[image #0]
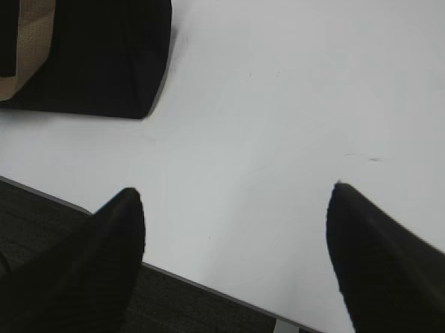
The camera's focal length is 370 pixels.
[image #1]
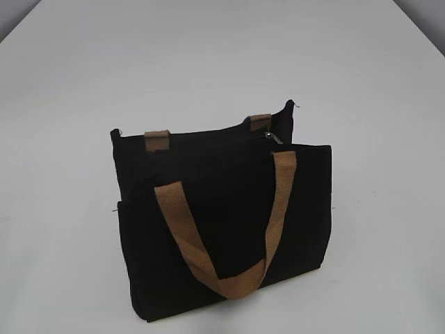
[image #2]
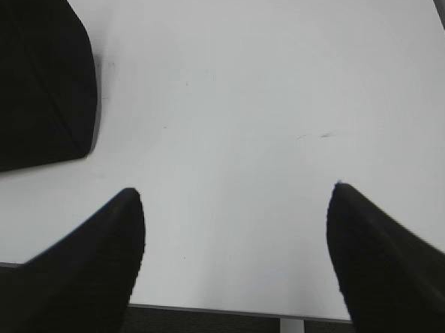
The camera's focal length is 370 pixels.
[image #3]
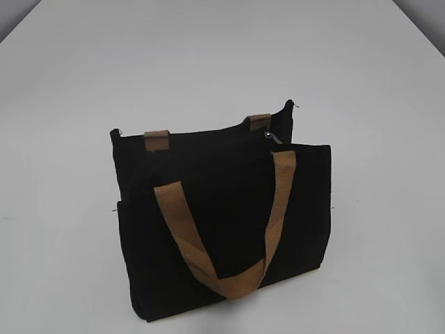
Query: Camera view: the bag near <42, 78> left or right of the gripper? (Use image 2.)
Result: left
